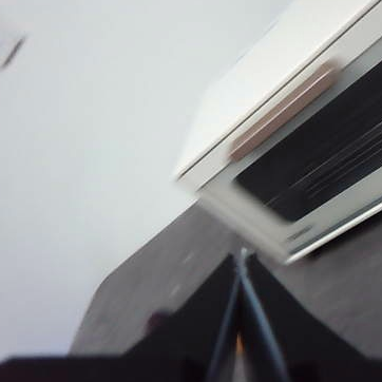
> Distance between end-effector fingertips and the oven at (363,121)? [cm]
33.0 cm
